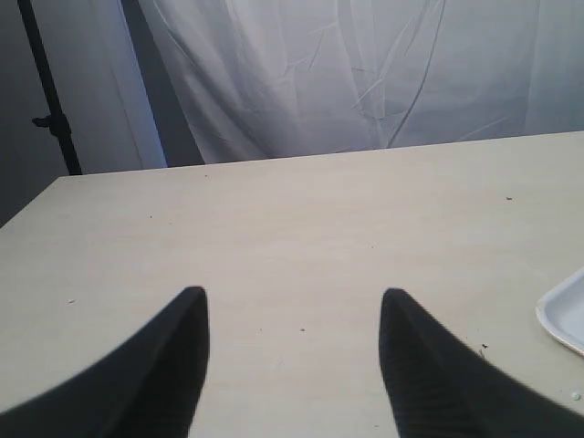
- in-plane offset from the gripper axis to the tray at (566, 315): right by 21.3 cm, down by 13.7 cm
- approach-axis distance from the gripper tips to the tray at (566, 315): 19.9 cm
